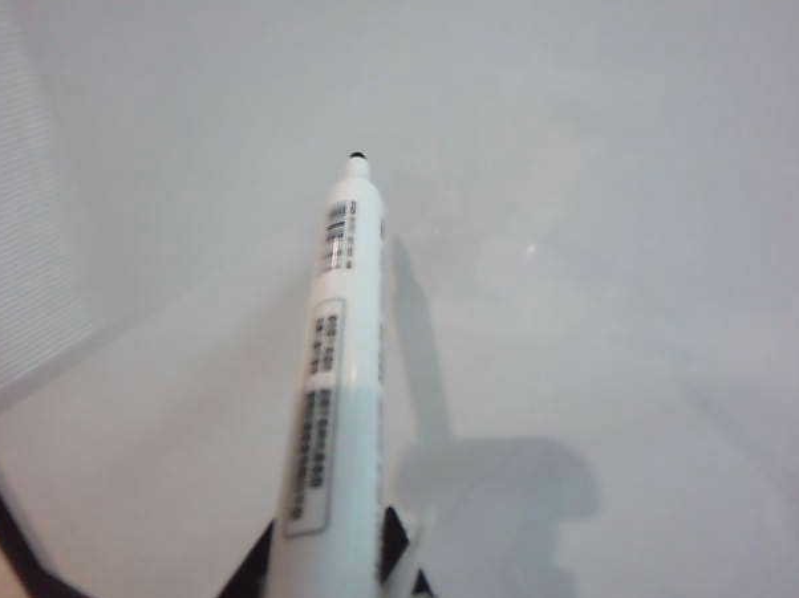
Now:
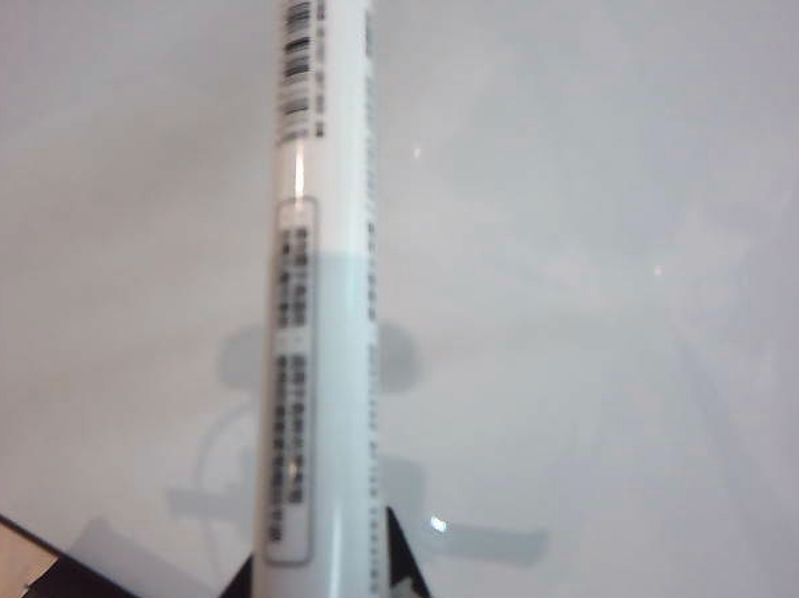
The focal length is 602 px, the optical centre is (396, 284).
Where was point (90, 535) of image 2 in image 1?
out of view
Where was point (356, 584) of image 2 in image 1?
moved
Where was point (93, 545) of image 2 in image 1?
out of view
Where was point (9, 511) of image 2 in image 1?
out of view
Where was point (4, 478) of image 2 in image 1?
out of view
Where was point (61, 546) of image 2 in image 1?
out of view
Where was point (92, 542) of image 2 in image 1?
out of view
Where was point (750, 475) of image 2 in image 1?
out of view
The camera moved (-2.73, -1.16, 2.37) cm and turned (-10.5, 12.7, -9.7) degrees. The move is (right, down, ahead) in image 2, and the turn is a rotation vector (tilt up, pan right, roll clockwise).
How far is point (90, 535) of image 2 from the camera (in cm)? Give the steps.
In image 1: out of view, so can't triangulate
Estimated depth ≈ 49.7 cm
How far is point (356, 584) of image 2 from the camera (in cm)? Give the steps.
In image 1: it moved, so can't triangulate
Estimated depth ≈ 7.7 cm
